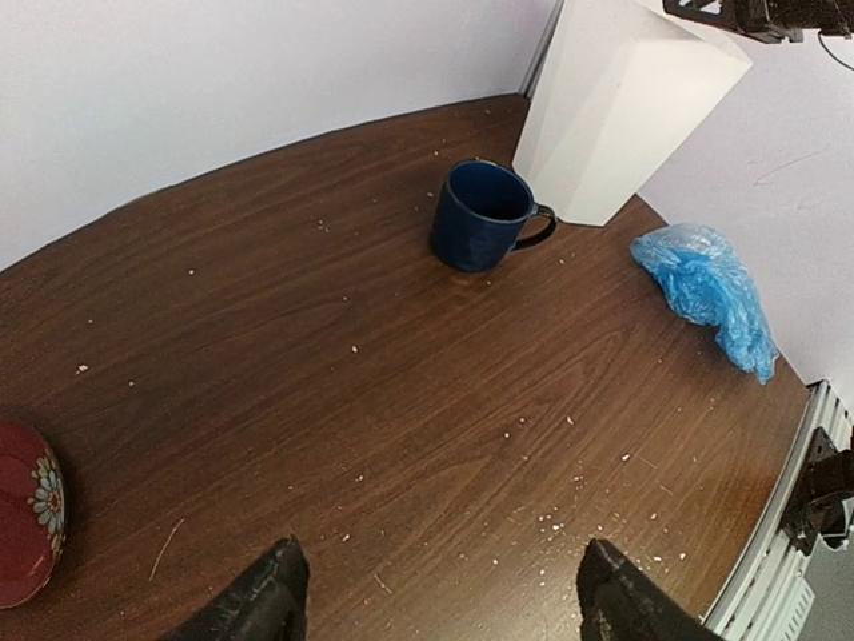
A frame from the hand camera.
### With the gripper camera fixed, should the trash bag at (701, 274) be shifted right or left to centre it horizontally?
Left.

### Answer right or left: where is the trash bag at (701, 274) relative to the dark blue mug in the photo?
Right.

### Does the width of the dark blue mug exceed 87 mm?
Yes.

